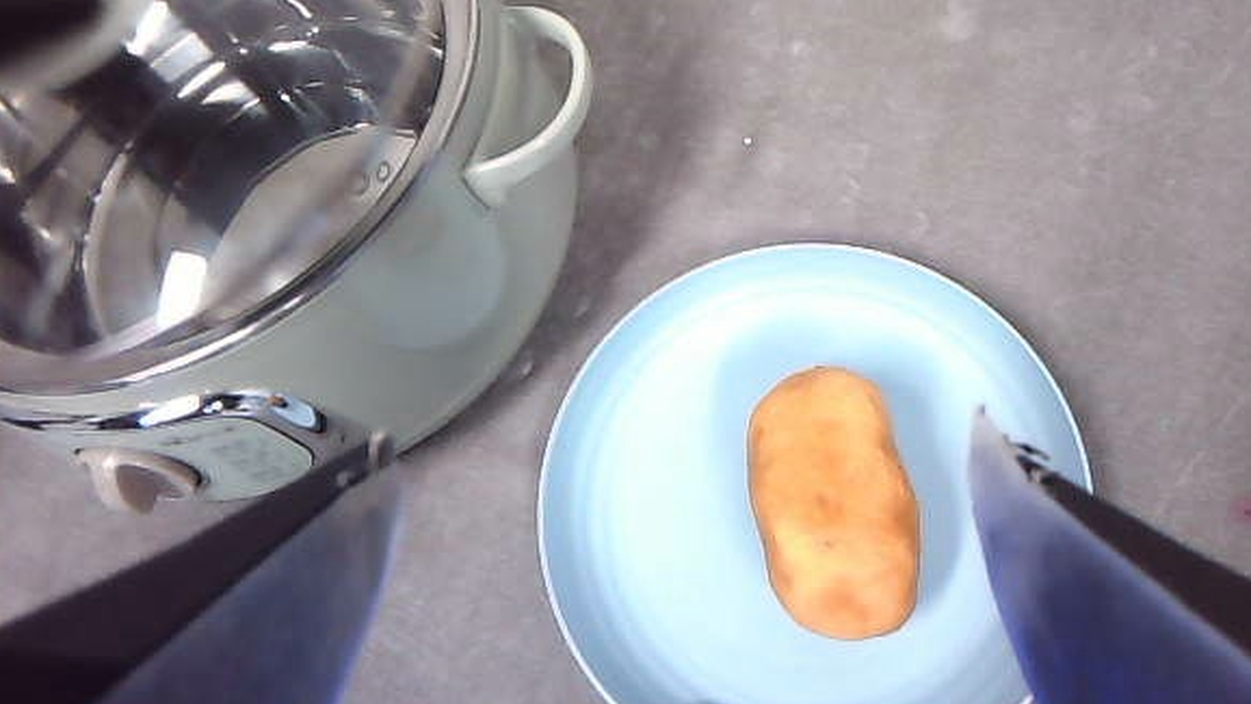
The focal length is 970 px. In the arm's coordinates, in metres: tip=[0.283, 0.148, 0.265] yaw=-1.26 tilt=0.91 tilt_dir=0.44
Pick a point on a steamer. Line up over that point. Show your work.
Steamer: pixel (503, 235)
Where the gripper would land: (792, 697)
Gap right in the image ≈ -0.096 m
Gap up in the image ≈ 0.147 m
Image right, in the arm's axes = (cos(yaw), sin(yaw)) = (cos(-1.26), sin(-1.26)) = (0.306, -0.952)
Image up, in the arm's axes = (-sin(yaw), cos(yaw)) = (0.952, 0.306)
Move = gap right × image right + gap up × image up = -0.096 × (0.306, -0.952) + 0.147 × (0.952, 0.306) = (0.111, 0.136) m
Goal = tip + move = (0.283, 0.148) + (0.111, 0.136) = (0.394, 0.284) m
Length of the move = √(0.111² + 0.136²) = 0.176 m
Already lined up (within 0.02 m)? 0.176 ≥ 0.02, so no
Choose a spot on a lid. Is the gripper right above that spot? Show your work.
Lid: pixel (221, 59)
Where the gripper would land: (792, 697)
Gap right in the image ≈ -0.240 m
Gap up in the image ≈ 0.257 m
Image right, in the arm's axes = (cos(yaw), sin(yaw)) = (cos(-1.26), sin(-1.26)) = (0.306, -0.952)
Image up, in the arm's axes = (-sin(yaw), cos(yaw)) = (0.952, 0.306)
Move = gap right × image right + gap up × image up = -0.240 × (0.306, -0.952) + 0.257 × (0.952, 0.306) = (0.171, 0.307) m
Goal = tip + move = (0.283, 0.148) + (0.171, 0.307) = (0.454, 0.455) m
Length of the move = √(0.171² + 0.307²) = 0.351 m
Lined up (within 0.02 m)? 0.351 ≥ 0.02, so no
